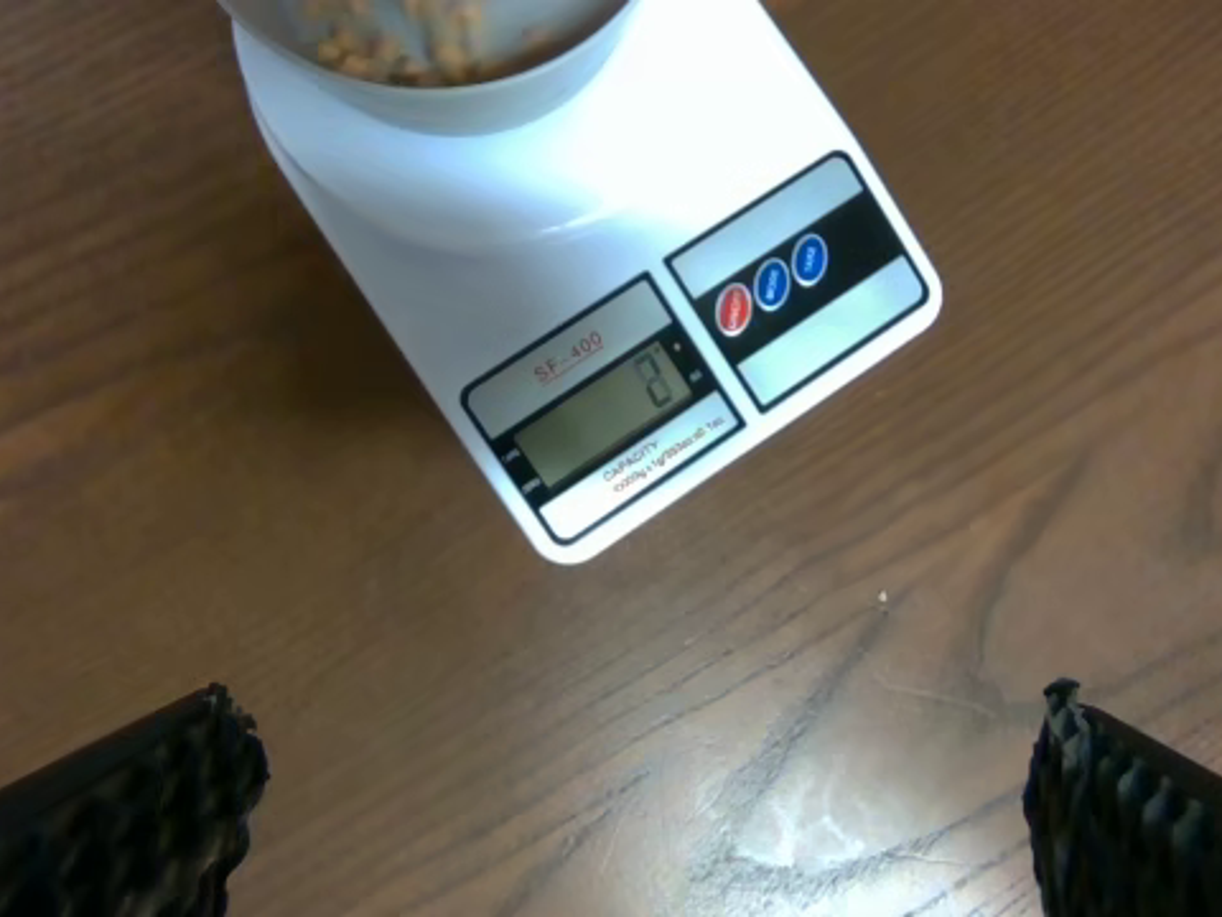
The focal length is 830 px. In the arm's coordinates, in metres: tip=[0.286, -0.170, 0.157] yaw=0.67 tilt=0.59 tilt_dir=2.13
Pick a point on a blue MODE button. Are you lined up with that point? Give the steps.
Blue MODE button: pixel (810, 255)
Spot straight below the gripper: (605, 635)
Error right in the image ≈ 0.060 m
Error up in the image ≈ 0.117 m
Image right, in the arm's axes = (cos(yaw), sin(yaw)) = (cos(0.67), sin(0.67)) = (0.784, 0.621)
Image up, in the arm's axes = (-sin(yaw), cos(yaw)) = (-0.621, 0.784)
Move = error right × image right + error up × image up = 0.060 × (0.784, 0.621) + 0.117 × (-0.621, 0.784) = (-0.026, 0.129) m
New position = tip + move = (0.286, -0.170) + (-0.026, 0.129) = (0.260, -0.041) m
Distance to move = √((-0.026)² + 0.129²) = 0.132 m
Lined up (within 0.02 m)? 0.132 ≥ 0.02, so no
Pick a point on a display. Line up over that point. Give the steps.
Display: pixel (640, 385)
Spot straight below the gripper: (605, 635)
Error right in the image ≈ 0.008 m
Error up in the image ≈ 0.075 m
Image right, in the arm's axes = (cos(yaw), sin(yaw)) = (cos(0.67), sin(0.67)) = (0.784, 0.621)
Image up, in the arm's axes = (-sin(yaw), cos(yaw)) = (-0.621, 0.784)
Move = error right × image right + error up × image up = 0.008 × (0.784, 0.621) + 0.075 × (-0.621, 0.784) = (-0.040, 0.064) m
New position = tip + move = (0.286, -0.170) + (-0.040, 0.064) = (0.246, -0.106) m
Distance to move = √((-0.040)² + 0.064²) = 0.075 m
Already lined up (within 0.02 m)? 0.075 ≥ 0.02, so no
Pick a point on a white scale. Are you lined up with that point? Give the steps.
White scale: pixel (640, 268)
Spot straight below the gripper: (605, 635)
Error right in the image ≈ 0.008 m
Error up in the image ≈ 0.110 m
Image right, in the arm's axes = (cos(yaw), sin(yaw)) = (cos(0.67), sin(0.67)) = (0.784, 0.621)
Image up, in the arm's axes = (-sin(yaw), cos(yaw)) = (-0.621, 0.784)
Move = error right × image right + error up × image up = 0.008 × (0.784, 0.621) + 0.110 × (-0.621, 0.784) = (-0.062, 0.091) m
New position = tip + move = (0.286, -0.170) + (-0.062, 0.091) = (0.224, -0.079) m
Distance to move = √((-0.062)² + 0.091²) = 0.110 m
Lined up (within 0.02 m)? 0.110 ≥ 0.02, so no
